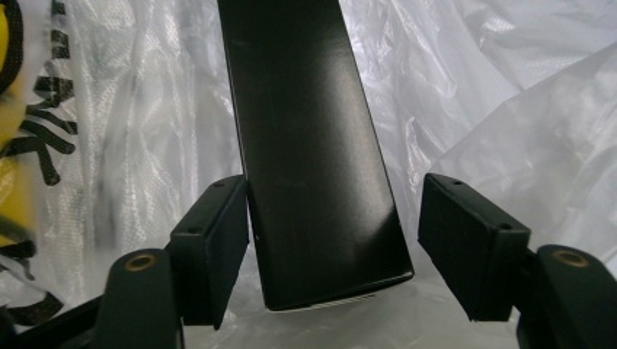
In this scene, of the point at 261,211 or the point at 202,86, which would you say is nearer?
the point at 261,211

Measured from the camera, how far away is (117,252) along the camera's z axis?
134 millimetres

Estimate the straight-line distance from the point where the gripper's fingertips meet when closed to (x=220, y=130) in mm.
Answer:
77

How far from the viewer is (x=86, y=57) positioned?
0.14 metres

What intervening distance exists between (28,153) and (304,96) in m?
0.11

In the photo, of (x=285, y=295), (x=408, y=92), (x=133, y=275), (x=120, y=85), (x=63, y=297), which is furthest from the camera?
(x=408, y=92)

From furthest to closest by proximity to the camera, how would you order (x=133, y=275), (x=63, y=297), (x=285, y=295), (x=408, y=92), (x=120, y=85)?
(x=408, y=92), (x=120, y=85), (x=63, y=297), (x=285, y=295), (x=133, y=275)

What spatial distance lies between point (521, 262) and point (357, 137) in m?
0.05

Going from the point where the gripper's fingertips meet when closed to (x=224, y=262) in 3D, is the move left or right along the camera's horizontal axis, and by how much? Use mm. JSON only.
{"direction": "left", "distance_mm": 30}

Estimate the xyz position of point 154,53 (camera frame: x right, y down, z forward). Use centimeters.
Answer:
(-7.5, -6.0, 15.4)

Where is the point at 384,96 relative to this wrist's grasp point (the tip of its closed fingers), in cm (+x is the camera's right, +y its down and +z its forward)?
(3.6, -5.4, 7.1)

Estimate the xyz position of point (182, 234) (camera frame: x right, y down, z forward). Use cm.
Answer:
(-2.7, 1.3, 6.8)

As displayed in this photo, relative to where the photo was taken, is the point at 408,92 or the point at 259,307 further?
the point at 408,92

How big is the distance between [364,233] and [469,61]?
150mm

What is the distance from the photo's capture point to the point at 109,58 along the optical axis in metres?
0.14

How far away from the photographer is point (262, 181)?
0.311ft

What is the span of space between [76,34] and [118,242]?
90mm

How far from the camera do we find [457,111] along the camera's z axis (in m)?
0.18

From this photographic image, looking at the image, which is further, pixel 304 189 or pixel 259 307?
pixel 259 307

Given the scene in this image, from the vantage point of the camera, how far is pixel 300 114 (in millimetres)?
102

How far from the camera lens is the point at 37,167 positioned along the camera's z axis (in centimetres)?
12.5

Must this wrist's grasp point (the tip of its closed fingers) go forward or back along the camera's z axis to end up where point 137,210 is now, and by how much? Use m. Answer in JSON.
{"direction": "forward", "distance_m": 0.024}

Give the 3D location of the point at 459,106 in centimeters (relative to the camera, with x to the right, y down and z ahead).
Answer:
(8.8, -4.0, 18.2)

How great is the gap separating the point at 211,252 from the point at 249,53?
0.07m

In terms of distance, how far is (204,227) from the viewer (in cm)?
7.1

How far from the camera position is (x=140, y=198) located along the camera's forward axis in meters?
0.14

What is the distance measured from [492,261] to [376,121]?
4.70 inches
